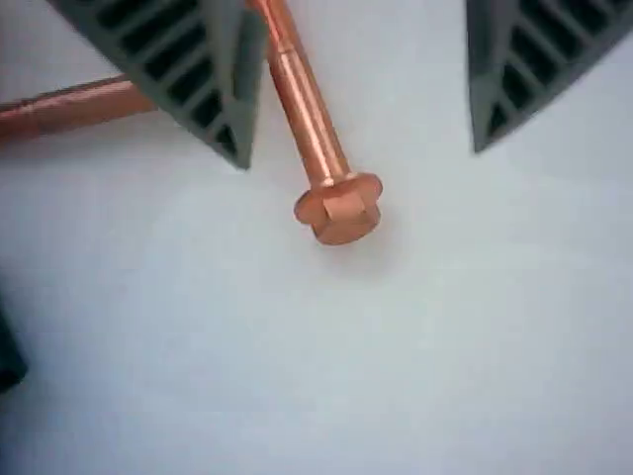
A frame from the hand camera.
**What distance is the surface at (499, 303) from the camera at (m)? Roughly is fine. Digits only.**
0.23

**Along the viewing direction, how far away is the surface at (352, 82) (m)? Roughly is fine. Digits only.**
0.20

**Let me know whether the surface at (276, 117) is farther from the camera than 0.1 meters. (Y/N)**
Y.

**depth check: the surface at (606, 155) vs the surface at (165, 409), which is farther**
surface at (165, 409)

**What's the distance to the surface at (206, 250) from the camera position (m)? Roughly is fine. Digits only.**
0.22

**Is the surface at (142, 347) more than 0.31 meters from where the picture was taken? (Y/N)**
N.

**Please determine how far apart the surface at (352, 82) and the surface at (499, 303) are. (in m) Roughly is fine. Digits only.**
0.14

